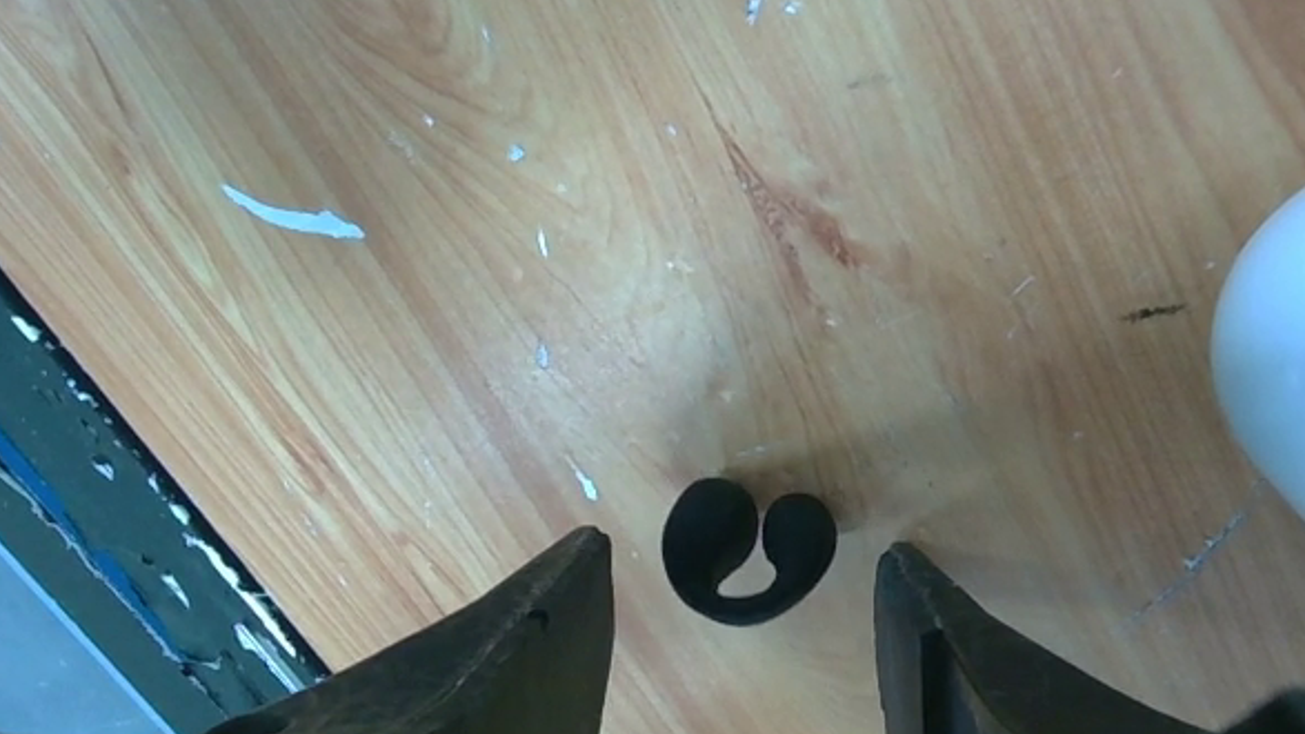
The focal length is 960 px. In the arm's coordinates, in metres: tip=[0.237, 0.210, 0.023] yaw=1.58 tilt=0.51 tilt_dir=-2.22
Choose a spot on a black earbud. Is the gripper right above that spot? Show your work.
Black earbud: at (708, 543)
Where the gripper would land: (751, 538)
Gap right in the image: about -0.005 m
Gap up in the image: about 0.000 m
Image right, in the arm's axes = (cos(yaw), sin(yaw)) = (cos(1.58), sin(1.58)) = (-0.009, 1.000)
Image up, in the arm's axes = (-sin(yaw), cos(yaw)) = (-1.000, -0.009)
Move = gap right * image right + gap up * image up = -0.005 * (-0.009, 1.000) + 0.000 * (-1.000, -0.009) = (0.000, -0.005) m
Target = tip + move = (0.237, 0.210) + (0.000, -0.005) = (0.237, 0.205) m
Length of the move = sqrt(0.000^2 + (-0.005)^2) = 0.005 m
Lined up (within 0.02 m)? 0.005 < 0.02, so yes
